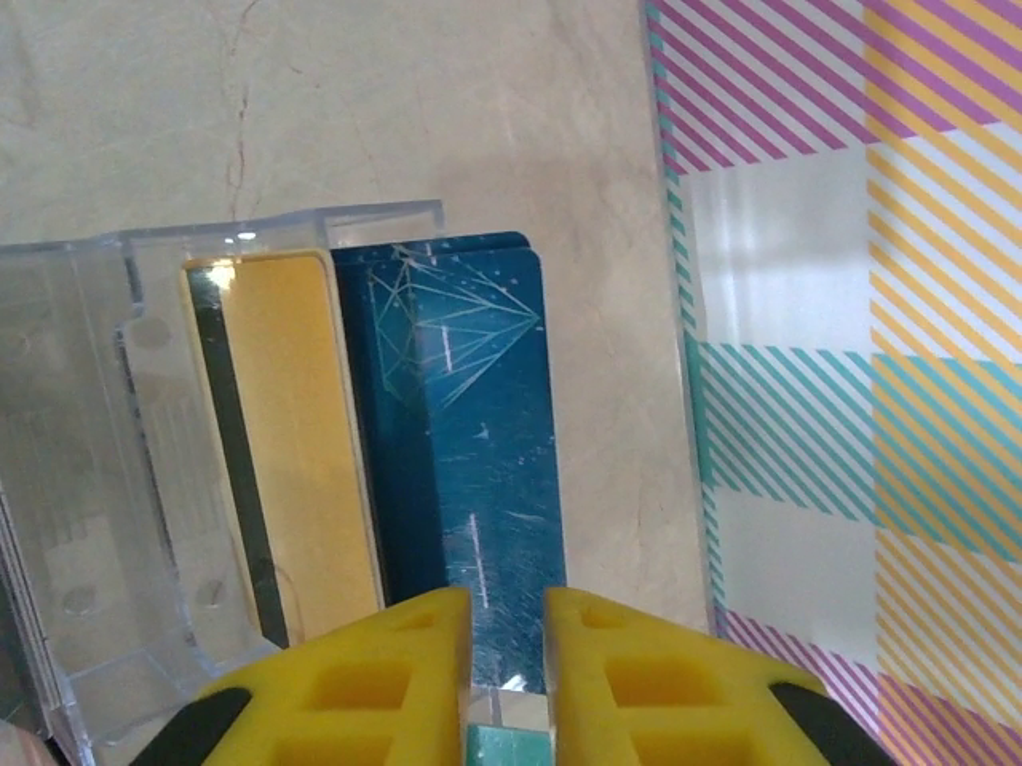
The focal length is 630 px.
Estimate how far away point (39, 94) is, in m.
0.150
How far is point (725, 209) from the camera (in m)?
0.298
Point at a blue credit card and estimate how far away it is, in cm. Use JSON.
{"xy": [444, 326], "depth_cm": 10.3}
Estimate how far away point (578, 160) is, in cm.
25.9
